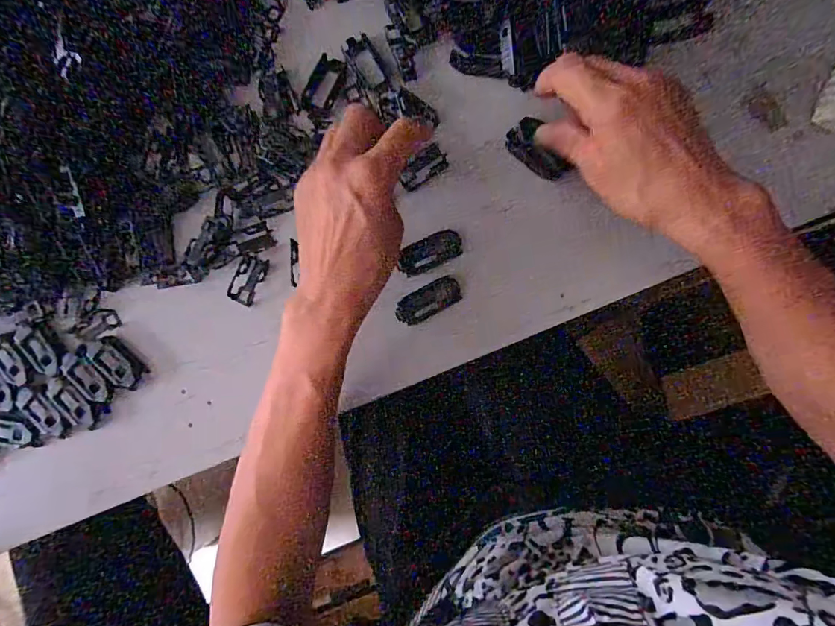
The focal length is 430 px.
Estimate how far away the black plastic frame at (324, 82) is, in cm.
34.5
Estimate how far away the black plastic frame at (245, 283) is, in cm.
34.6
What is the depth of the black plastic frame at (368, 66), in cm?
34.2
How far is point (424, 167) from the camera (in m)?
0.326
